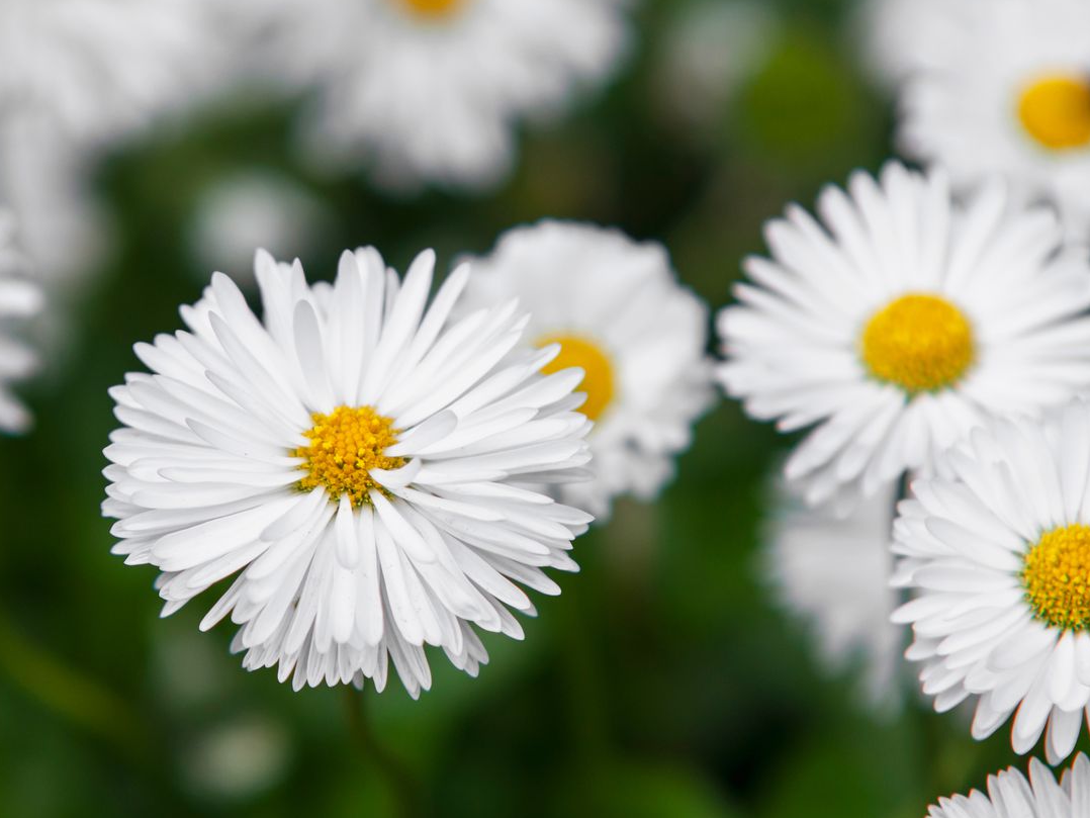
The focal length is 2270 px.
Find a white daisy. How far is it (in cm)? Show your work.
Position in the image: (349, 468)
Edge pixels: (112, 441), (585, 518)
Span in the image = √((585 - 112)² + (518 - 441)²) = 479 px
Real span ≈ 3.5 cm
Depth = focal length × real span / span in the image = 2270 × 3.5 / 479 = 16.6 cm
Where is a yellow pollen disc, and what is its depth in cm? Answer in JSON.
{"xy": [918, 344], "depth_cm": 18.3}
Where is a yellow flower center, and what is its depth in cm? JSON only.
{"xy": [1080, 578], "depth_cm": 16.4}
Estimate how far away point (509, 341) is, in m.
0.165
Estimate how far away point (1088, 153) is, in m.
0.216
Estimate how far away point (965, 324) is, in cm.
18.6
